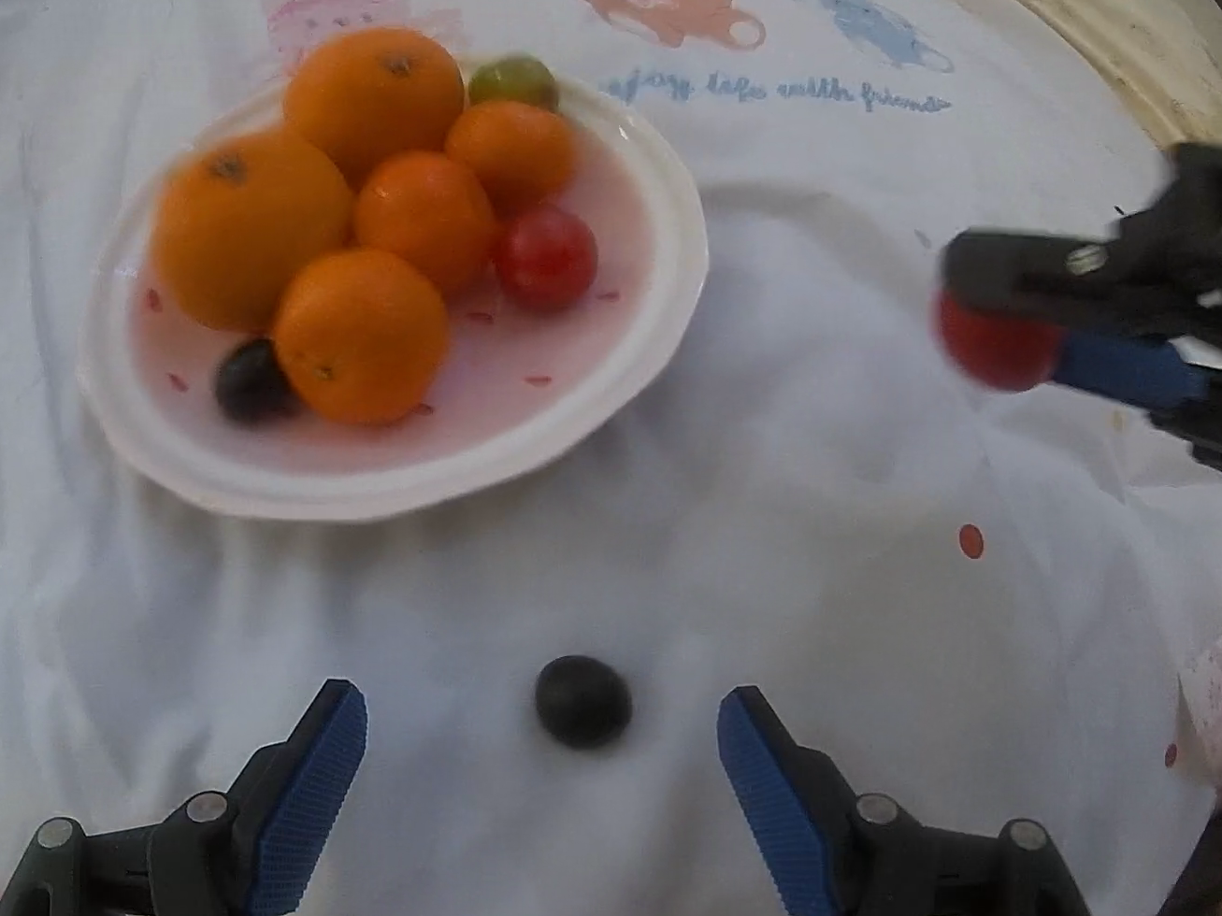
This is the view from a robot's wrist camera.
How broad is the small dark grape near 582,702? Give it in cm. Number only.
2.4
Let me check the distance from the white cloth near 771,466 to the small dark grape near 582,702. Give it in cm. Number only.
8.2
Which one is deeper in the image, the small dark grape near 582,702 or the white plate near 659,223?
white plate
